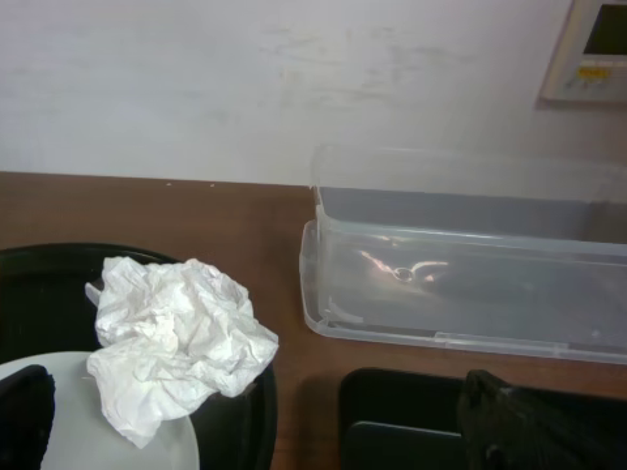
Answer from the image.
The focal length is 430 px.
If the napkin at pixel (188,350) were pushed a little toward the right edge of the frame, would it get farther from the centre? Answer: no
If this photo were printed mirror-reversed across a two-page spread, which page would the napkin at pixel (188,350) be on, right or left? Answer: right
